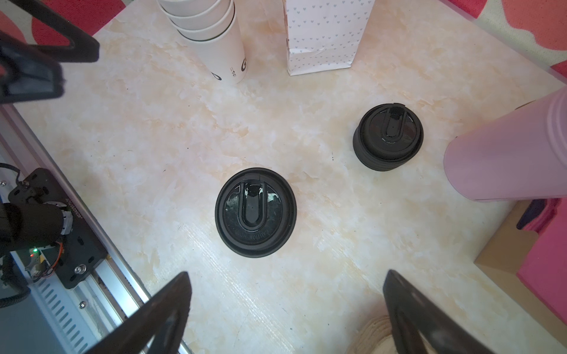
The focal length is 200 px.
Input: How much is the width of the lid at (257,209)?
Output: 8.4 cm
Input: Say the depth of the lid at (257,209).
Output: 19.9 cm
